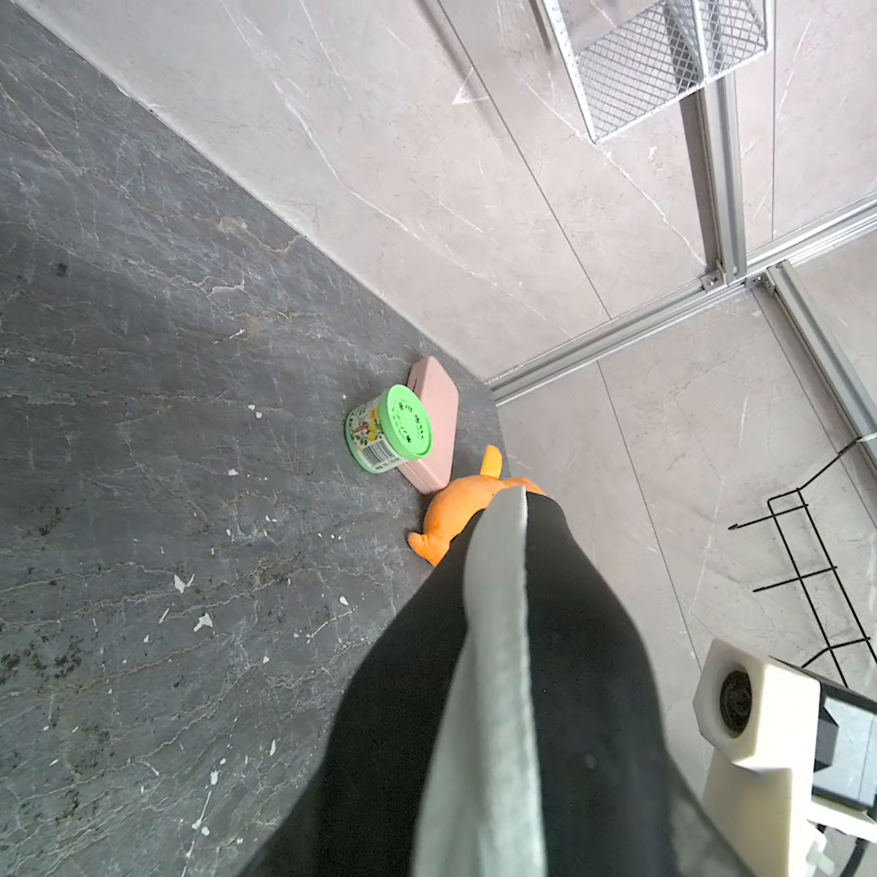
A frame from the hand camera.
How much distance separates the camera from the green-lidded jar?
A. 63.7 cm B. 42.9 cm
B
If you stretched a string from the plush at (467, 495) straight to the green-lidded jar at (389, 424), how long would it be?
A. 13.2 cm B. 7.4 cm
A
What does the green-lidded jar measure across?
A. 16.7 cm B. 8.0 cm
B
